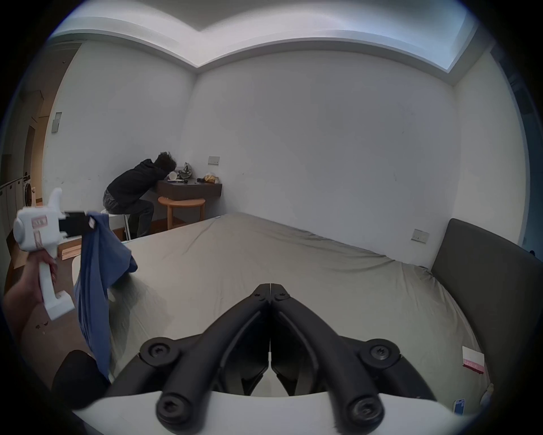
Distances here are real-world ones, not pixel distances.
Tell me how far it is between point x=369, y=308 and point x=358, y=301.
It's about 6.2 centimeters.
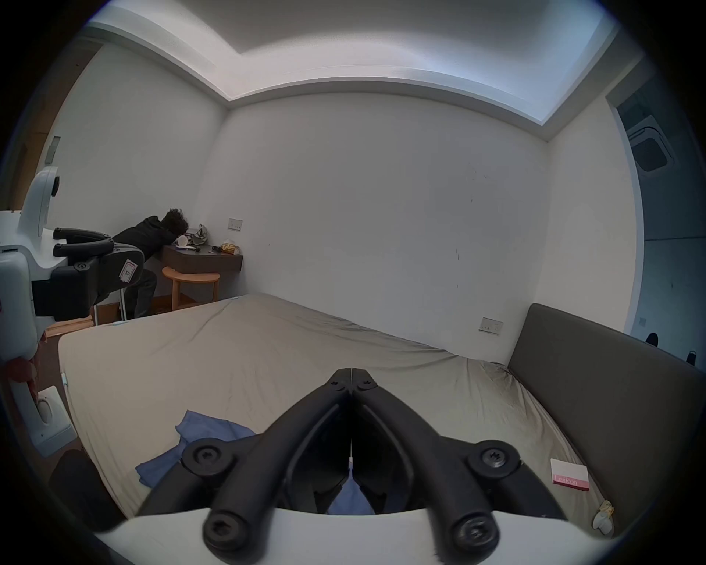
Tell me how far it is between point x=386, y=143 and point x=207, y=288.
It's about 197.9 centimeters.
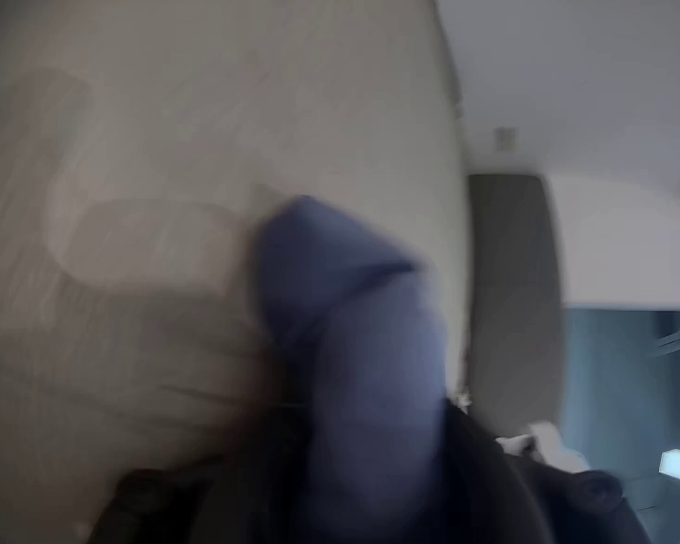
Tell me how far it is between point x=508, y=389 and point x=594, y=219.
It's about 112.6 centimeters.
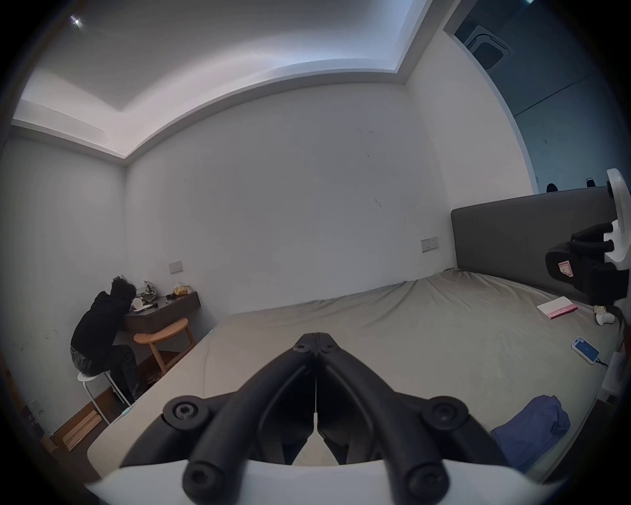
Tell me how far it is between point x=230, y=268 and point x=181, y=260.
It's about 51.2 centimeters.
